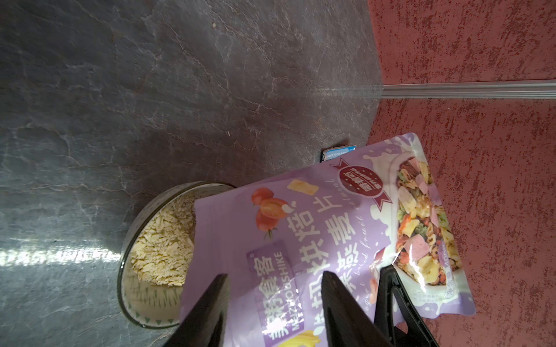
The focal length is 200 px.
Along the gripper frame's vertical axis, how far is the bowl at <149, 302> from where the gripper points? 6.8 centimetres down
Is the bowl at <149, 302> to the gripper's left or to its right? left
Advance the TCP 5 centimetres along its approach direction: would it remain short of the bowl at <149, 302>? no
